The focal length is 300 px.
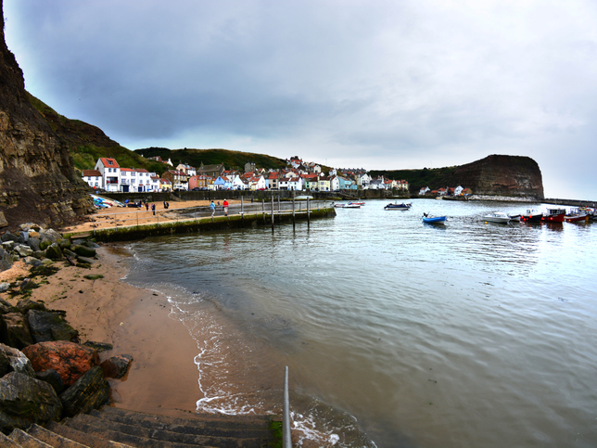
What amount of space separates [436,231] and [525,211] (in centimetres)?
5052

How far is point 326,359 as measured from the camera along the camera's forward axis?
6.70m

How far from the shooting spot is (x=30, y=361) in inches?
195

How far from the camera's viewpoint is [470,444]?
437cm

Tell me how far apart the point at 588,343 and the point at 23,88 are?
38.4 meters

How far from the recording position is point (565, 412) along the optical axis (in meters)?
5.00

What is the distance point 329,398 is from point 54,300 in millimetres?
8684

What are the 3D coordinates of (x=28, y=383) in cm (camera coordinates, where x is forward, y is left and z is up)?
(413, 351, -208)

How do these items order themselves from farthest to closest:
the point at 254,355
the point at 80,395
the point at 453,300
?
the point at 453,300, the point at 254,355, the point at 80,395

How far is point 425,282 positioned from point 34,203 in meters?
26.3

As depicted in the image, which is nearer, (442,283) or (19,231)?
(442,283)

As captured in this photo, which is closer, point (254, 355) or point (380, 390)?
point (380, 390)

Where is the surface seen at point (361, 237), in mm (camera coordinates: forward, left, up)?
(26653, -5599, -1228)

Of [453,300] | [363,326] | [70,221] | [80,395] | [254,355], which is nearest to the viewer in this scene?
[80,395]

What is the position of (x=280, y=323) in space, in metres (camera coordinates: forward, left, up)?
(8.61, 0.49, -2.80)

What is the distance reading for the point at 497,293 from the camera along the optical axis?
35.7ft

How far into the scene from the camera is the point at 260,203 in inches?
2798

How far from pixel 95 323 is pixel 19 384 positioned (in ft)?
15.5

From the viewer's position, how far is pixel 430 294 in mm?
10782

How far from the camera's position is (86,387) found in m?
4.87

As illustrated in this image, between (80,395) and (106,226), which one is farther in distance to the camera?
(106,226)

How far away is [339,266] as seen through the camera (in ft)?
51.0

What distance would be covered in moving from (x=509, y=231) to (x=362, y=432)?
36124 millimetres
